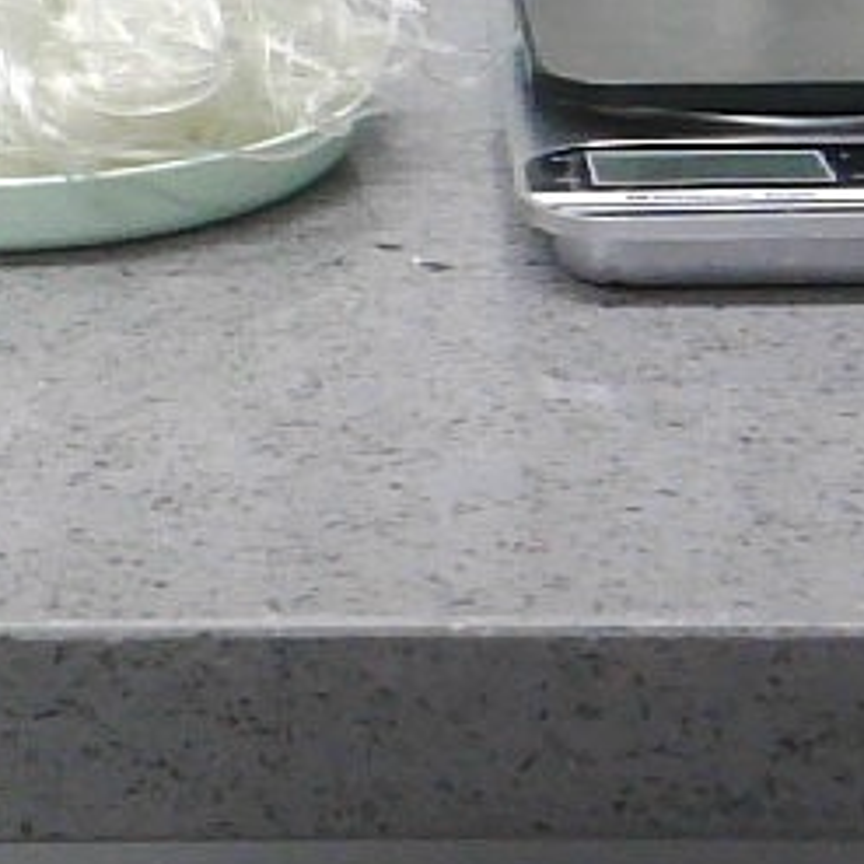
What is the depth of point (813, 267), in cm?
37.0
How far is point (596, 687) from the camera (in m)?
0.261
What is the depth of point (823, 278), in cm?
37.2
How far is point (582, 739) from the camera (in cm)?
26.5
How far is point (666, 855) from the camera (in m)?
0.297
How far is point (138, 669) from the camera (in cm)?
26.0
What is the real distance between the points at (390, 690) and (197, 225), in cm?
17.7
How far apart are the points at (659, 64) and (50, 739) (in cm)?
68.6
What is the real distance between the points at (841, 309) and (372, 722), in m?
0.161
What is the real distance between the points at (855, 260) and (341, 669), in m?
0.164
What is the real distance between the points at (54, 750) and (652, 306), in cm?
16.8
